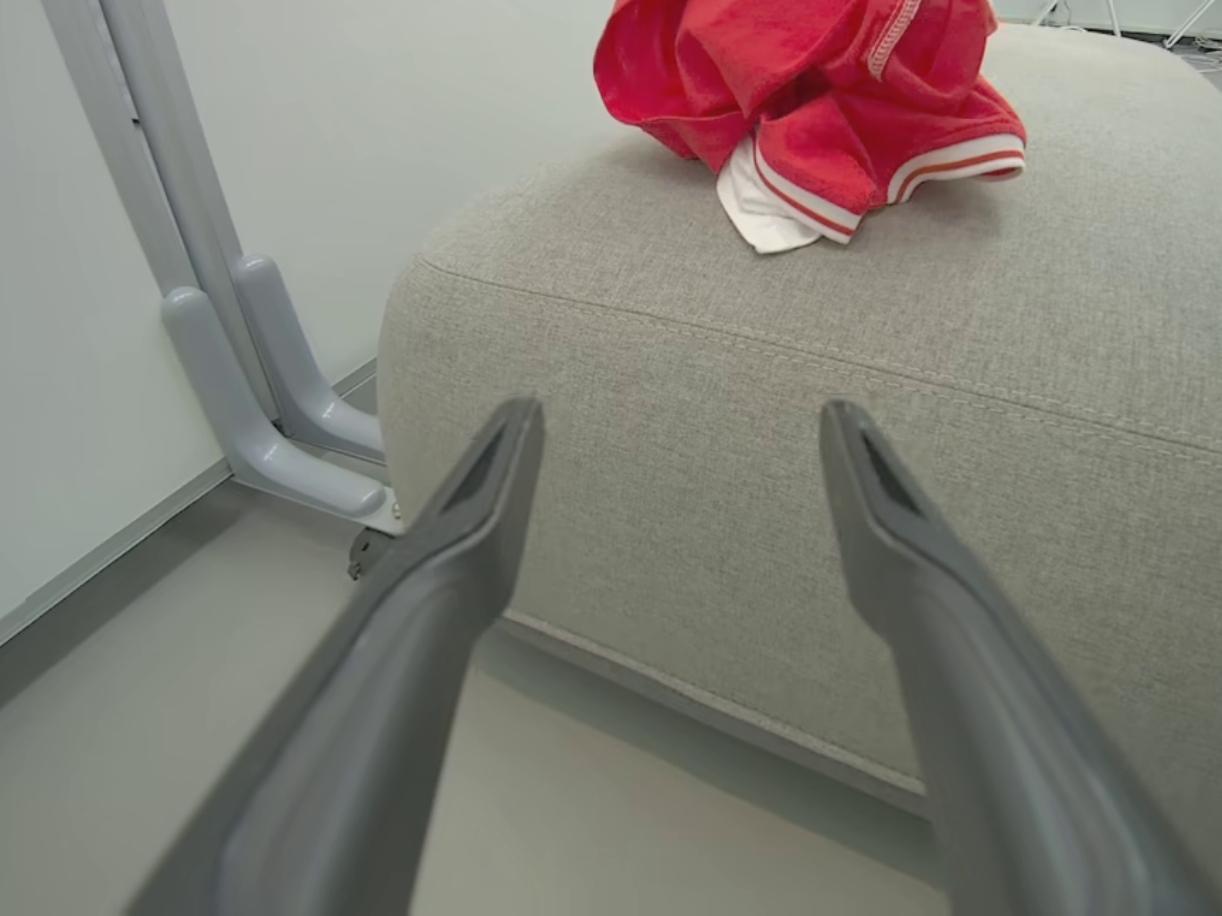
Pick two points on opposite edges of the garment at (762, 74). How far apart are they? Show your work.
Real span ≈ 19.4 cm
Edges: (610, 112), (994, 18)
Span in pixels = √((994 - 610)² + (112 - 18)²) = 395 px
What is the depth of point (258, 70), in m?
0.558
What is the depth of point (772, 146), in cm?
31.8
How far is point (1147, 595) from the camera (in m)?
0.248
